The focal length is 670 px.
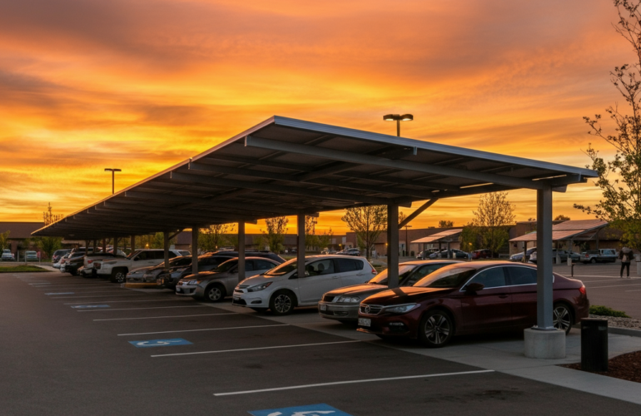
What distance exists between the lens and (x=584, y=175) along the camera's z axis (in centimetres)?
1170

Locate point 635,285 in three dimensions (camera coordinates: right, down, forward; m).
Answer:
(14.82, 3.66, 31.34)

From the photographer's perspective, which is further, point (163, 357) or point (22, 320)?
point (22, 320)

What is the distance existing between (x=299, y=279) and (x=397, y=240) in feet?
11.5

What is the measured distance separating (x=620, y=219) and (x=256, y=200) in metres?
10.1

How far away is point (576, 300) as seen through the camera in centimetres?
1377

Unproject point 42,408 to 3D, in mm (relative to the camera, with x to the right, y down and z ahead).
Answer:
(-3199, 2300, 7656)

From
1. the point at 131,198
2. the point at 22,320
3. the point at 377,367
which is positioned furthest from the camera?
the point at 131,198

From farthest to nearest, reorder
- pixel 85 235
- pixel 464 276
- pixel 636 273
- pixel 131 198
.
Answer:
1. pixel 85 235
2. pixel 636 273
3. pixel 131 198
4. pixel 464 276

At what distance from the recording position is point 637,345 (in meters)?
12.5

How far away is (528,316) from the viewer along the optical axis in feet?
43.2

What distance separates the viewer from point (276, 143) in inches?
419

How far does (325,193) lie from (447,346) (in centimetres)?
536

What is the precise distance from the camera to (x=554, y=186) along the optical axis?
1207cm

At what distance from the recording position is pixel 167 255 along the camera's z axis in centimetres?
3088

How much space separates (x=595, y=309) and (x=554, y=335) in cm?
647

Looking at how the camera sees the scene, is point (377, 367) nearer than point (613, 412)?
No

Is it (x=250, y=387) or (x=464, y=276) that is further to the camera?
(x=464, y=276)

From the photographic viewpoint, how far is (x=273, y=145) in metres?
10.6

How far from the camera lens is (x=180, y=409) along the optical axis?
7617 mm

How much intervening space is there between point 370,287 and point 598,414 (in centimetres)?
817

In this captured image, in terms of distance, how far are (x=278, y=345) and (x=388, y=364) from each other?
277 cm

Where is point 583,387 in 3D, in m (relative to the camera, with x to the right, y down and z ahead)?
(3.54, 2.41, 8.96)
